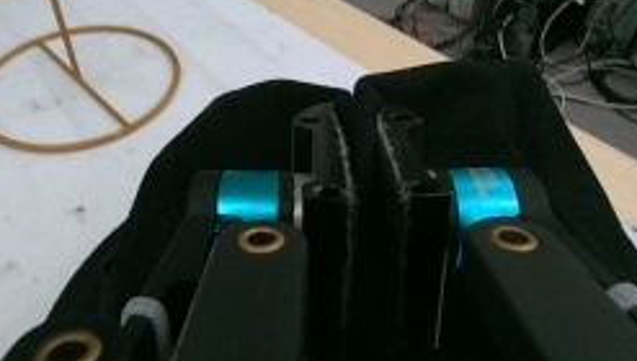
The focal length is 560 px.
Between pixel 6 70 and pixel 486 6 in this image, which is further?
pixel 486 6

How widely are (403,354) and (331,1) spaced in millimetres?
521

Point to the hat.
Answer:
(264, 130)

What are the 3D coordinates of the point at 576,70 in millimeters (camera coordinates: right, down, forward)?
(718, -308, 1569)

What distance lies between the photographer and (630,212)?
37.0cm

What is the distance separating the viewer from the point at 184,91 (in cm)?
43.3

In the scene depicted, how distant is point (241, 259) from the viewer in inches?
2.65

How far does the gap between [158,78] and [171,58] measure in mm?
28

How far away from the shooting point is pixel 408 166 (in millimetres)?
83

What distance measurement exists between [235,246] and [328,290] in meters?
0.02

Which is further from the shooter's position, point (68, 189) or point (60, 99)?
point (60, 99)

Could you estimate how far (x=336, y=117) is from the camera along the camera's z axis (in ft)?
0.36

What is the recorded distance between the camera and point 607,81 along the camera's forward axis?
153.7cm

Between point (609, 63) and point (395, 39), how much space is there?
130.0 centimetres

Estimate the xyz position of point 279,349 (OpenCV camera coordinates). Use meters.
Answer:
(-0.004, 0.016, 0.054)

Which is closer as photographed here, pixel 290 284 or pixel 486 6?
pixel 290 284

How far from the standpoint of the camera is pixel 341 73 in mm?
455

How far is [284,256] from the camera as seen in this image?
0.222 ft
